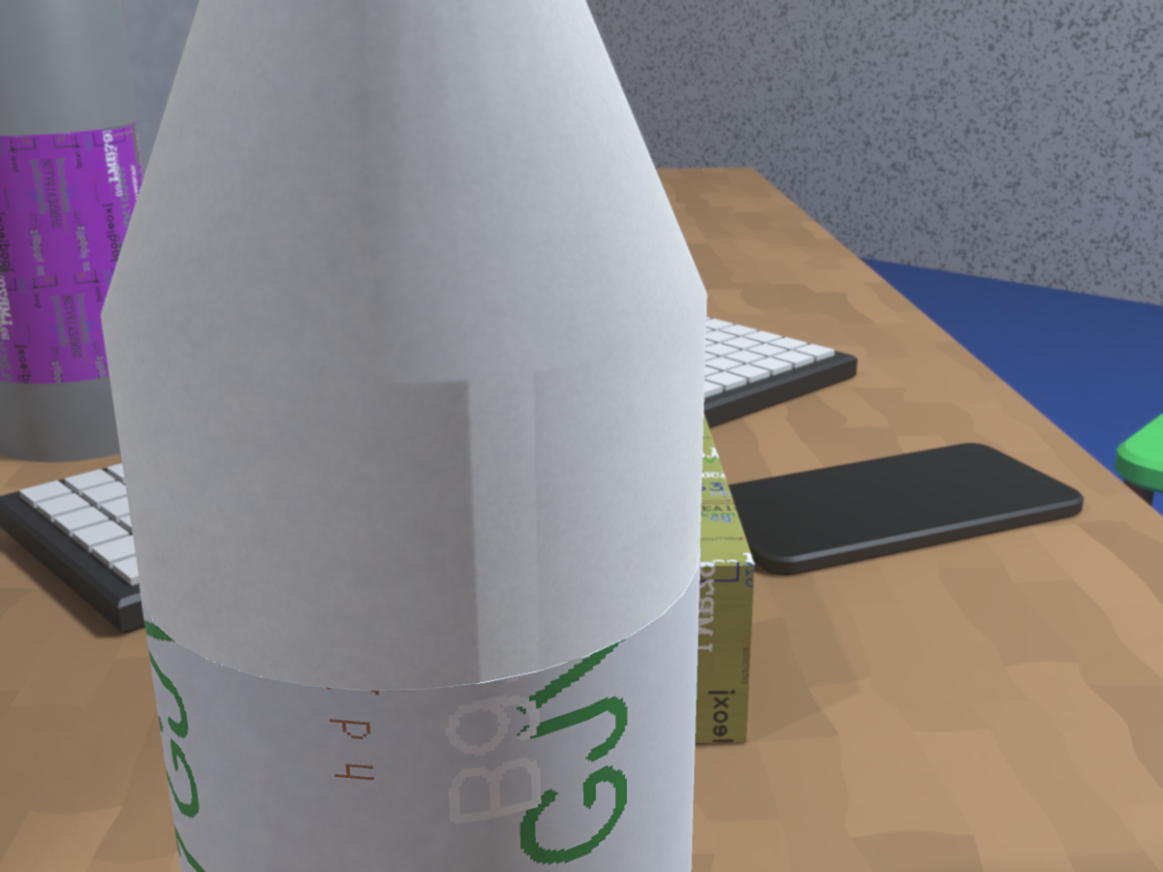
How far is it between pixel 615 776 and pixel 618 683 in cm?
1.3

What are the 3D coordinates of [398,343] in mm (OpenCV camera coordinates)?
(-19, -9, 129)

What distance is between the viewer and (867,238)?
4.008 meters

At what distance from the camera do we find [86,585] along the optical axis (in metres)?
0.469

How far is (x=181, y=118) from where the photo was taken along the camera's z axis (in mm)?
140

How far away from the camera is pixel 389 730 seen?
143 millimetres

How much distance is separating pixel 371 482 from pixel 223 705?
3.7 cm

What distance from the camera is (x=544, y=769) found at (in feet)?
0.490

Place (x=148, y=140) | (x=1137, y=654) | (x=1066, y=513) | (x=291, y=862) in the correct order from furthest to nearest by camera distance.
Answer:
(x=148, y=140)
(x=1066, y=513)
(x=1137, y=654)
(x=291, y=862)

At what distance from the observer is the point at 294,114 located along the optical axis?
13.1 cm

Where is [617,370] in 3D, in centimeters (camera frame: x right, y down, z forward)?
(0.4, -0.7, 13.9)

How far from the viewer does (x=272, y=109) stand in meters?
0.131

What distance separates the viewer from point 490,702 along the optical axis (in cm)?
14.3

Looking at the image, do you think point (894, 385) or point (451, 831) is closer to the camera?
point (451, 831)

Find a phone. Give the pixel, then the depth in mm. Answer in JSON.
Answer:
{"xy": [894, 506], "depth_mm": 536}

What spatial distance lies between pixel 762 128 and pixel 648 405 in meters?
4.180

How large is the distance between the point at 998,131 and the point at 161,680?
380.2 centimetres

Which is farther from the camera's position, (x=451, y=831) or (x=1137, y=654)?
(x=1137, y=654)
